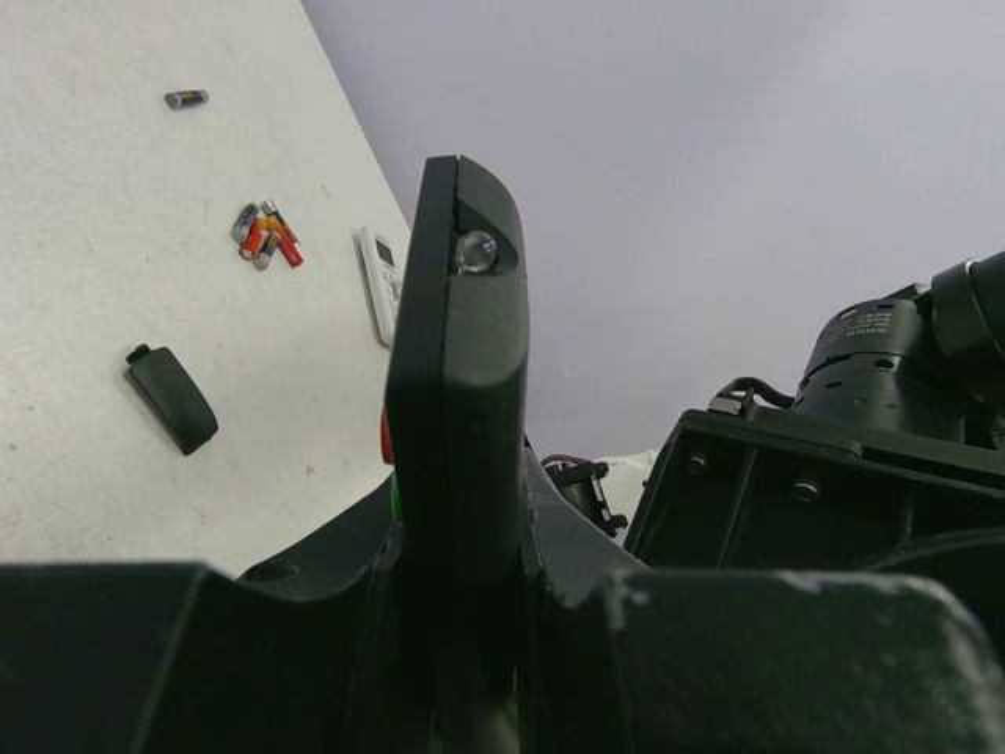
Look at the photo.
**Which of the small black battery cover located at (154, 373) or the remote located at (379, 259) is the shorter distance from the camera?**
The small black battery cover is closer.

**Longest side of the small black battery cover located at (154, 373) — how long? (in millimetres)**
59 millimetres, roughly.

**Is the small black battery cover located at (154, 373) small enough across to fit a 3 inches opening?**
yes

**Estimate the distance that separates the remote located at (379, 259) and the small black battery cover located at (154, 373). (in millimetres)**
319 millimetres

